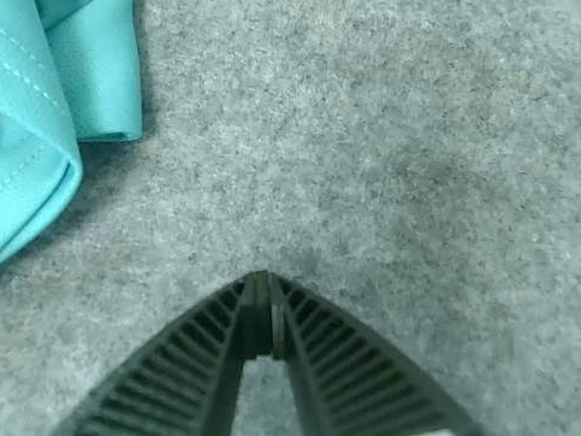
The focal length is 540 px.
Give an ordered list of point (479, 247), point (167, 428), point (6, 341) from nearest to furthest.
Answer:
point (167, 428), point (6, 341), point (479, 247)

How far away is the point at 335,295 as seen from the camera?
0.158 meters

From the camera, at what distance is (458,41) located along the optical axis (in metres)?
0.181

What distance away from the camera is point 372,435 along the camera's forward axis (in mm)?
80

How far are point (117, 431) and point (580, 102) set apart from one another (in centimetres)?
17.4

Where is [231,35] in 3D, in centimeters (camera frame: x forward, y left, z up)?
(17.1, 1.9, 5.8)

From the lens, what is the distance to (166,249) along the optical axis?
154 millimetres

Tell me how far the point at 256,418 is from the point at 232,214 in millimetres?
56

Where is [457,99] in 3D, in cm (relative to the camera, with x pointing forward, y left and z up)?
(17.6, -5.5, 3.9)

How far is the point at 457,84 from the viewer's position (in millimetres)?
178

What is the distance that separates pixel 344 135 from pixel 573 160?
77 mm

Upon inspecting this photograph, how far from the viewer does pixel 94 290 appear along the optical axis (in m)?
0.150

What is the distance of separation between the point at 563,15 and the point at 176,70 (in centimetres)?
13.7

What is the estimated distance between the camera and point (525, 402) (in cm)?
15.8

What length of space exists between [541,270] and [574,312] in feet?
0.051

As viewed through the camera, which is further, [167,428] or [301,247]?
[301,247]

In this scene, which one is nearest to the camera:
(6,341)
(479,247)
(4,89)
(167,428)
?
(167,428)

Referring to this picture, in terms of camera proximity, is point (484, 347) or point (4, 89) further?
point (484, 347)

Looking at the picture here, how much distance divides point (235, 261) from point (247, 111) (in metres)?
0.047

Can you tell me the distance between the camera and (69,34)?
0.150 meters

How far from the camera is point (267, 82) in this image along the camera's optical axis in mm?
170

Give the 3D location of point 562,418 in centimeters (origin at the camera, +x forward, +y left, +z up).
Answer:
(15.9, -7.9, -5.8)

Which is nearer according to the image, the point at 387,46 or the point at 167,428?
the point at 167,428
